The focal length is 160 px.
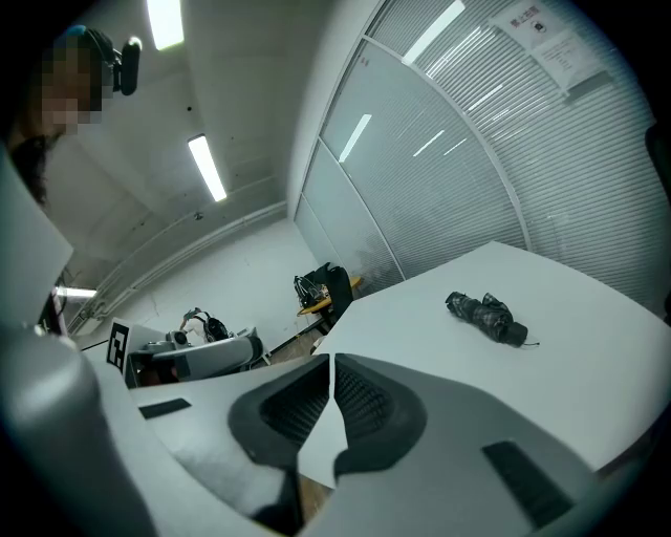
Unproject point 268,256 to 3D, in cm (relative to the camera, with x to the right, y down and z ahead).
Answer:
(-130.2, -28.2, 295.1)

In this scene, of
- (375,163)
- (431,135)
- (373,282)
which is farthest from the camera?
(373,282)

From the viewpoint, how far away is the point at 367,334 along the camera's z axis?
0.620 m

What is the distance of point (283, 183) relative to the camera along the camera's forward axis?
253.2cm

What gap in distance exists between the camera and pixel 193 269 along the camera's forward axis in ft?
8.125

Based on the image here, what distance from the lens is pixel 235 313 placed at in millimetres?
2599

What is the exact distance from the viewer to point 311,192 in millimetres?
2065

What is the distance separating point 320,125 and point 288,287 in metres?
2.584

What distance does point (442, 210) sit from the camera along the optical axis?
888 mm

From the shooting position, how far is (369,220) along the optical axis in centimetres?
149.4

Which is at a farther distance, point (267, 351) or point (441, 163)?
point (267, 351)

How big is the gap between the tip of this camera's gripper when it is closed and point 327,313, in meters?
1.854

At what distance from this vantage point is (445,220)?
2.988 feet

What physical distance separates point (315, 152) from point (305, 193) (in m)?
0.706

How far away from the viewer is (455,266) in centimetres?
68.4

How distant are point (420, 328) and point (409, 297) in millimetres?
264

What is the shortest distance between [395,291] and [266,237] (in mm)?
2850

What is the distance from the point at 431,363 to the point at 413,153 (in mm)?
1153

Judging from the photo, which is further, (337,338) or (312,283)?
(312,283)

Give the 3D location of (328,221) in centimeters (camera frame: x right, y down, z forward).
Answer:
(-9.4, -67.0, 210.4)

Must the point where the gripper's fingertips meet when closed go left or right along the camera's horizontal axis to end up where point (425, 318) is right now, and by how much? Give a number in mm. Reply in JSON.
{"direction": "right", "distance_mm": 317}

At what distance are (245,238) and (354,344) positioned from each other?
3.085 metres

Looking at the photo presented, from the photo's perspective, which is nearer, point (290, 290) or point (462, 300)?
point (462, 300)

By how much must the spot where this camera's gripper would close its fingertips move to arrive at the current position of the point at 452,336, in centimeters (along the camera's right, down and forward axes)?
(31.8, 12.1, 24.2)

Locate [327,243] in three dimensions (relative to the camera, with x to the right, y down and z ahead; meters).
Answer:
(-0.124, -0.420, 2.435)

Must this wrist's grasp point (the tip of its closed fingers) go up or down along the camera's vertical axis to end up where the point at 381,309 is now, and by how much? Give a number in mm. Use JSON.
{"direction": "down", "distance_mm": 140}

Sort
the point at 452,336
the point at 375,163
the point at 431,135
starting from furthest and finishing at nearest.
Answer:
the point at 375,163 > the point at 431,135 > the point at 452,336
